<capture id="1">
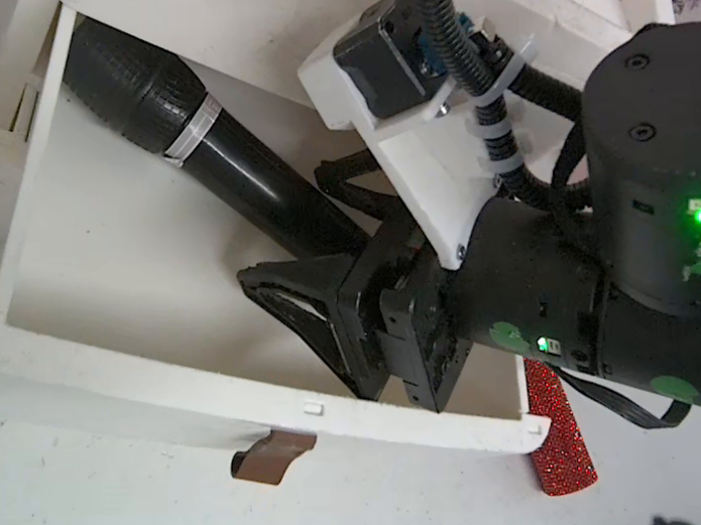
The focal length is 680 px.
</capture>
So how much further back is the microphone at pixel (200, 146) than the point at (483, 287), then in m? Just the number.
0.059
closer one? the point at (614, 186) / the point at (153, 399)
point at (614, 186)
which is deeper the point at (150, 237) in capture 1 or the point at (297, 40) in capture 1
point at (150, 237) in capture 1
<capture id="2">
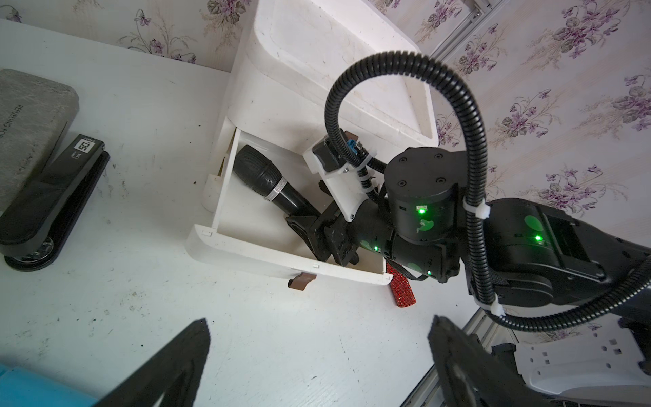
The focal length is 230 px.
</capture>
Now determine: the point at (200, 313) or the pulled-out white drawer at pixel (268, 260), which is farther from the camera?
point at (200, 313)
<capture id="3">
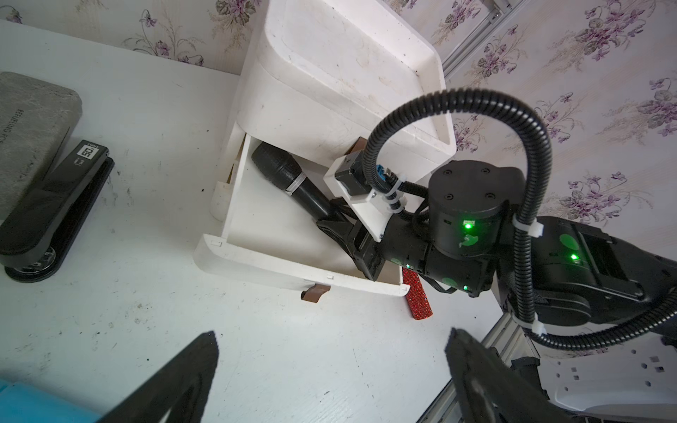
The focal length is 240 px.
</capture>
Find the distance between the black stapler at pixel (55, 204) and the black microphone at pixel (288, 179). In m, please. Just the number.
0.227
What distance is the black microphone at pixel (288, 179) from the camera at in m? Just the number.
0.281
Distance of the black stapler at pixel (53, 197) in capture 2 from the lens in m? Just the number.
0.233
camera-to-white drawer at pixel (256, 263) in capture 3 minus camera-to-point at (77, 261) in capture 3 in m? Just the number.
-0.050
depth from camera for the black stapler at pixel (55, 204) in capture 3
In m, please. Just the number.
0.232
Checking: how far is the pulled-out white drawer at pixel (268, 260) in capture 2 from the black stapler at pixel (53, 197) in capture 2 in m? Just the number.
0.234
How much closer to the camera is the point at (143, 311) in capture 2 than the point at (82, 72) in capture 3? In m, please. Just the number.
0.071
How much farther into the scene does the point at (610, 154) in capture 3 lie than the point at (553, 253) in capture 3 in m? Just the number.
0.392
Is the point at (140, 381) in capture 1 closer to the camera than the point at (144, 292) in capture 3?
yes
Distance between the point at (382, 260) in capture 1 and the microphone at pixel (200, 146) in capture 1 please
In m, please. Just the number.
0.098
